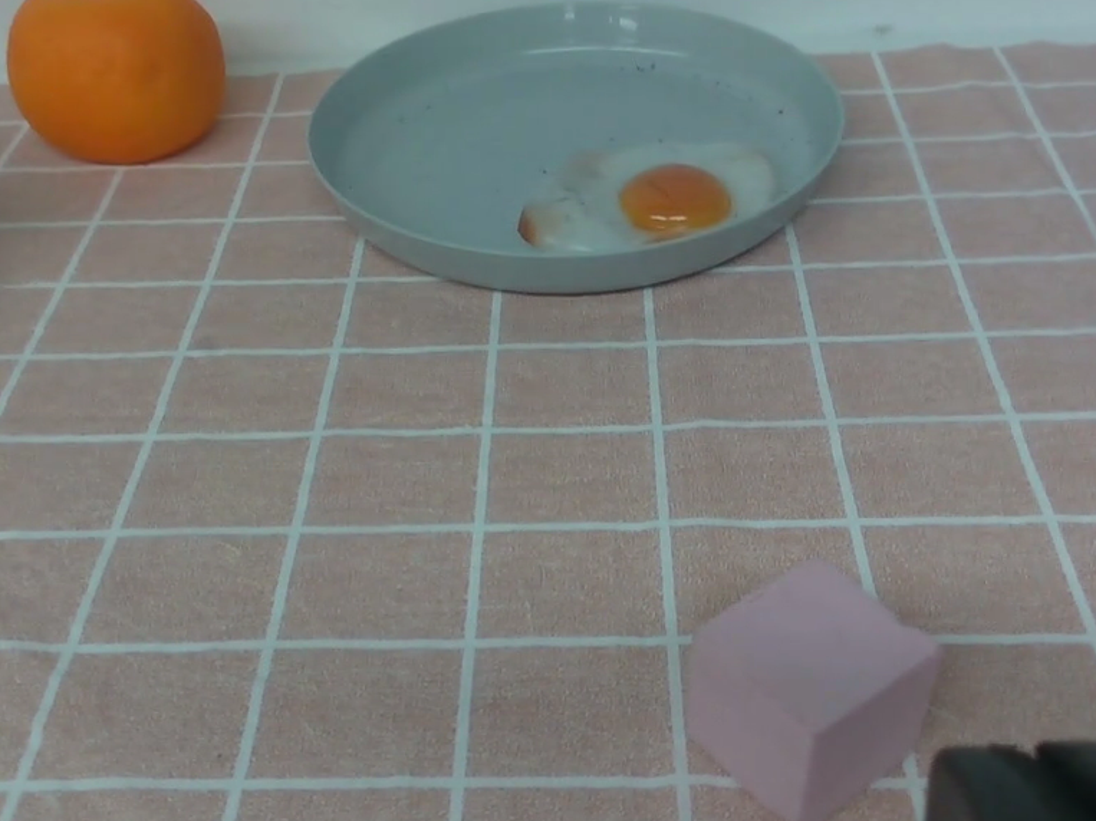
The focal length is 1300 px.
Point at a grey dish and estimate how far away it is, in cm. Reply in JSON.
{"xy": [451, 134], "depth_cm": 48.6}
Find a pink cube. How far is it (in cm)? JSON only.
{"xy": [806, 689], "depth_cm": 24.0}
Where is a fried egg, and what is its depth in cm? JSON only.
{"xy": [661, 200], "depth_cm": 42.7}
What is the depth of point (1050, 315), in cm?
38.5
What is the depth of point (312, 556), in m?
0.330
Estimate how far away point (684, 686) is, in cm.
29.1
